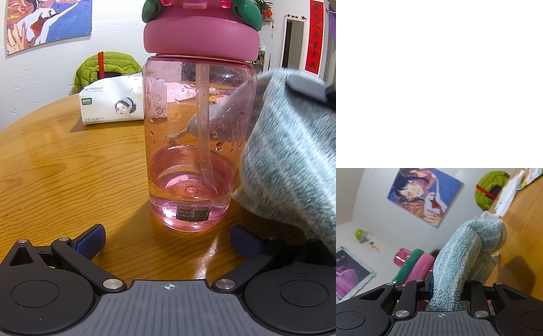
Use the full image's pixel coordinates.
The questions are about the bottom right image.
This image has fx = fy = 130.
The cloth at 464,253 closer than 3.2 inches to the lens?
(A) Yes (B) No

B

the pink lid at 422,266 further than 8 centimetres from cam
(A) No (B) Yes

B

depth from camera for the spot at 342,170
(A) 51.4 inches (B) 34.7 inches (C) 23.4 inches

A

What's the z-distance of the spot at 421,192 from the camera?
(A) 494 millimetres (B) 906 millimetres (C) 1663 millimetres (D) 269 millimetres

C

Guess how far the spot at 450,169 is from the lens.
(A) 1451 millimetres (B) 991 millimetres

A

